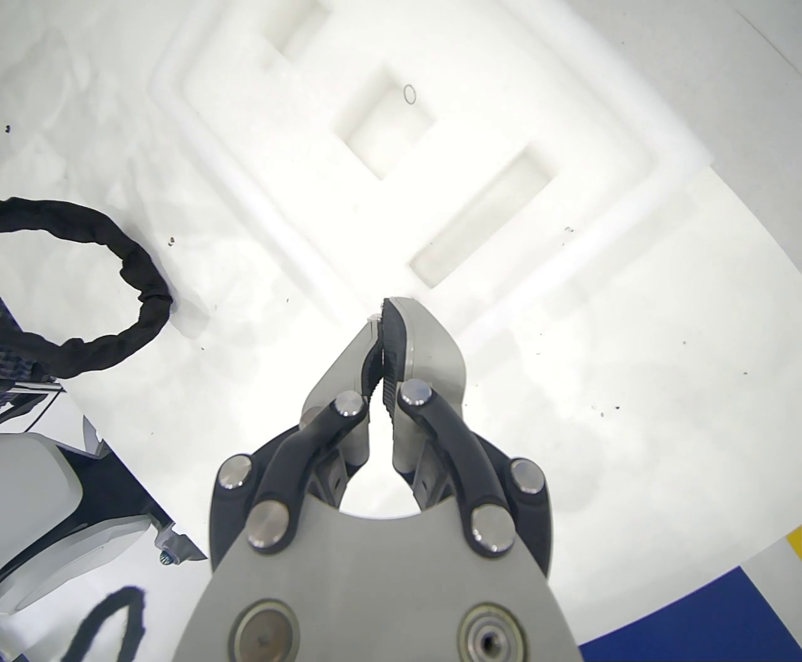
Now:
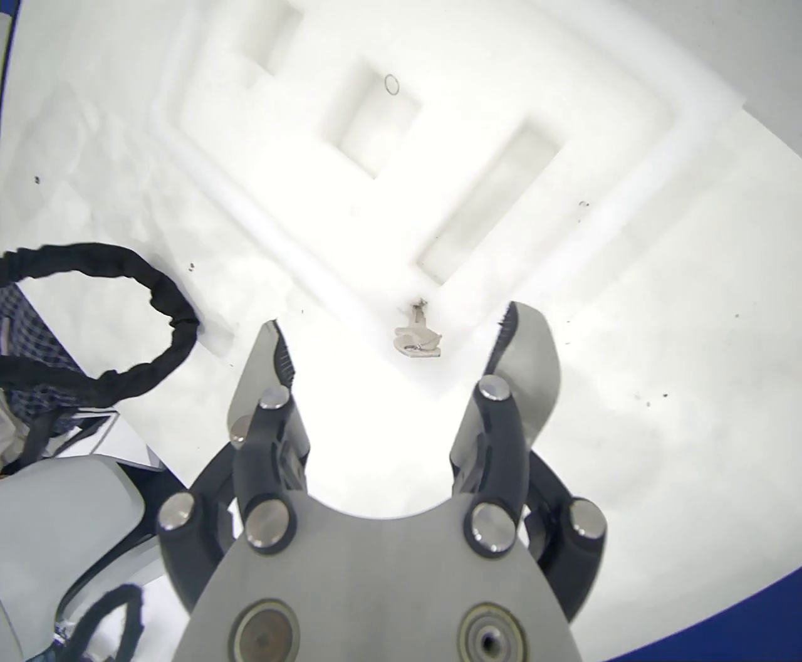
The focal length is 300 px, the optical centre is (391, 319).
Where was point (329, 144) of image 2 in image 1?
[340, 140]
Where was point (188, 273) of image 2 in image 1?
[166, 248]
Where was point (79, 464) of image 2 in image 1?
[14, 441]
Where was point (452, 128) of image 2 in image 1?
[459, 145]
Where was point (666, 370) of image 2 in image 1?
[621, 385]
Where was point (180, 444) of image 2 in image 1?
[133, 428]
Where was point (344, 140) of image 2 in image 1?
[353, 137]
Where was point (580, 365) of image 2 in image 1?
[547, 375]
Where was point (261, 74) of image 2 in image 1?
[280, 60]
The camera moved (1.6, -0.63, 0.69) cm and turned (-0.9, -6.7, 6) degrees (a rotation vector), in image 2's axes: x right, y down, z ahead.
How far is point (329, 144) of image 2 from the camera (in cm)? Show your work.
In image 1: (340, 140)
Lens distortion: small
With the camera's turn undone = (340, 140) rotated by (0.9, 6.7, -6) degrees = (357, 141)
Shift in x = 357 - 329 = 28 px
Pixels from centre = 357 - 391 = -34 px
Depth = (focal length * move right - pixels from centre * move ahead) / shift = (300 * 1.6 - (-34) * 0.69) / 28 = (480 - (-23.46)) / 28 = 503.46 / 28 = 18.0 cm
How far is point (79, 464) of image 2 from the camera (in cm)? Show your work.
In image 1: (14, 441)
Lens distortion: too large to triangulate
Depth ≈ 42.1 cm
